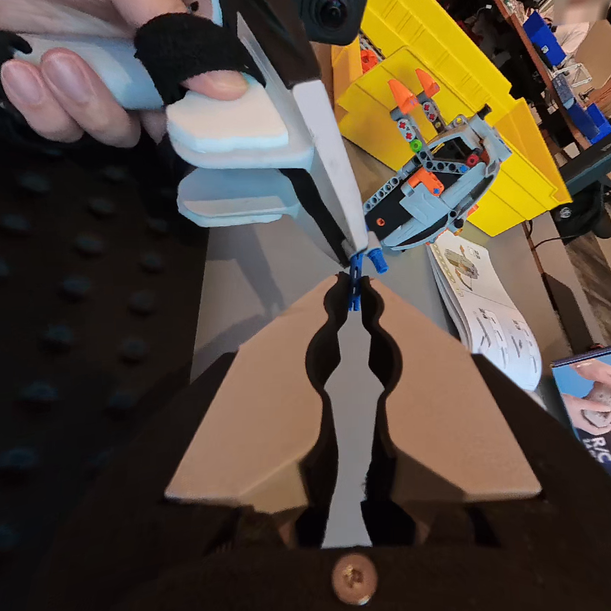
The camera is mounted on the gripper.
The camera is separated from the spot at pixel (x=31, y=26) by 15.7 centimetres.
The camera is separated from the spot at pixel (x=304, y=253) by 27.7 centimetres.
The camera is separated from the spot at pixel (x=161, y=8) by 13.6 centimetres.
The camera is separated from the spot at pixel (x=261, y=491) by 6.6 centimetres.
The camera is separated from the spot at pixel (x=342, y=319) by 12.5 centimetres.
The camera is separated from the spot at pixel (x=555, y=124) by 193.7 centimetres.
